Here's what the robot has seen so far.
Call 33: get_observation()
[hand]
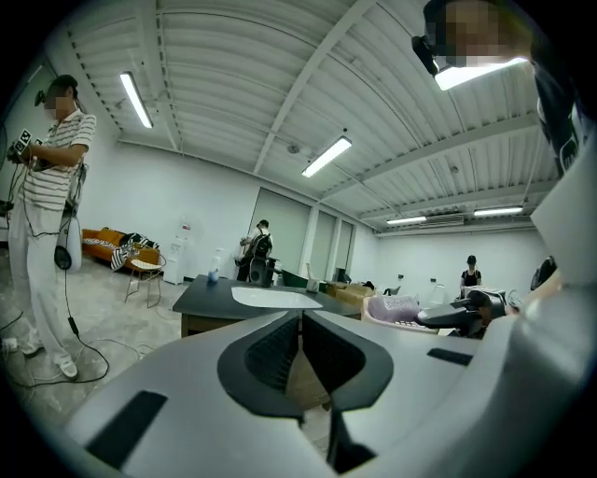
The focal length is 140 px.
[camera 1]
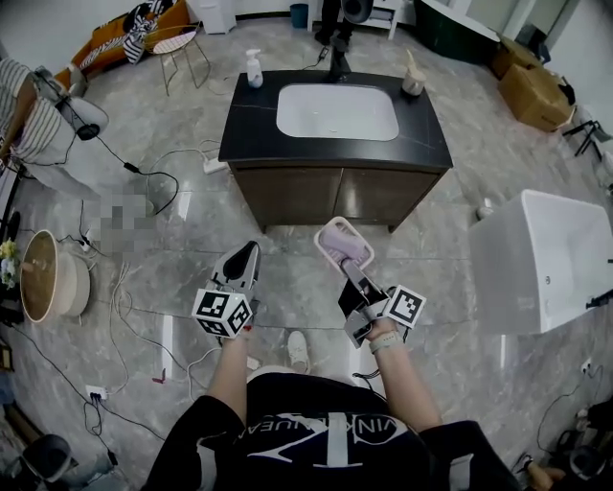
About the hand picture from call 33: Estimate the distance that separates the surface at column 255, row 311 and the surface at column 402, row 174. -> Around 10.5 feet, point to point.
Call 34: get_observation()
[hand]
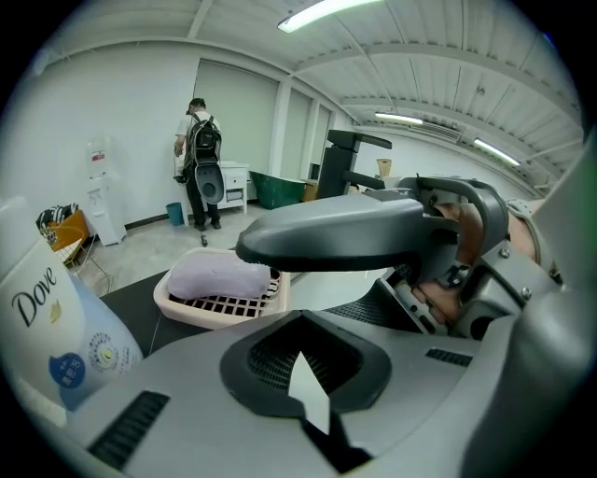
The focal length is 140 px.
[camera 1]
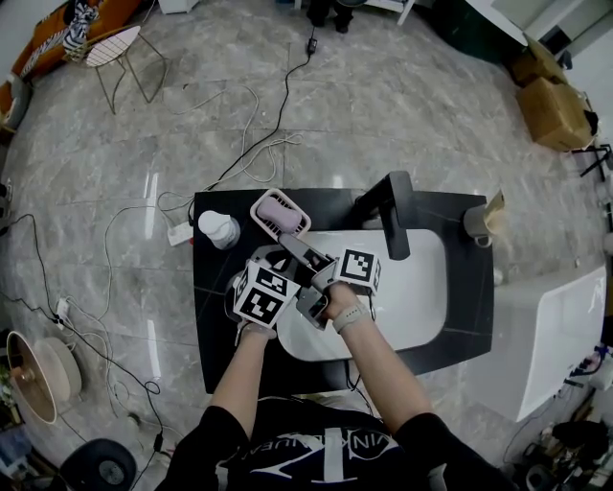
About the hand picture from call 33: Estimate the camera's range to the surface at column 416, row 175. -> It's about 6.9 feet away.
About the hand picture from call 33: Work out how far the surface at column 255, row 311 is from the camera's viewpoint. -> 1.5 feet from the camera.
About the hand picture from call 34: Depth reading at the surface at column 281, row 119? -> It's roughly 7.4 feet from the lens.
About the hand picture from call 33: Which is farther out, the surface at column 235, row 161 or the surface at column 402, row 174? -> The surface at column 235, row 161 is further.
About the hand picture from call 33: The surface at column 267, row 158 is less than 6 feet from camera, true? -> nope
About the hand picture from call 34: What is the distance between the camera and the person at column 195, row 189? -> The depth is 4.4 feet.
